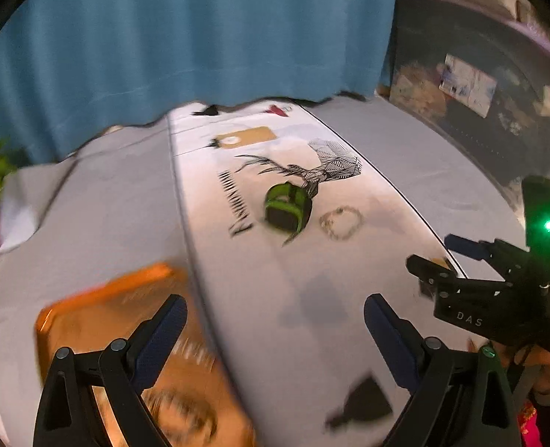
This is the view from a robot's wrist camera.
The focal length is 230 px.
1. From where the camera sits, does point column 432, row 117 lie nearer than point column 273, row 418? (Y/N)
N
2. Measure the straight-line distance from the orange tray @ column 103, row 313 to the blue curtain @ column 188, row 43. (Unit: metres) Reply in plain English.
The blue curtain @ column 188, row 43 lies at a distance from the orange tray @ column 103, row 313 of about 0.536 meters.
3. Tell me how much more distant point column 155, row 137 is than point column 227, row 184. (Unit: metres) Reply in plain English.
Subtracting the depth of point column 227, row 184 from that of point column 155, row 137 gives 0.098 meters.
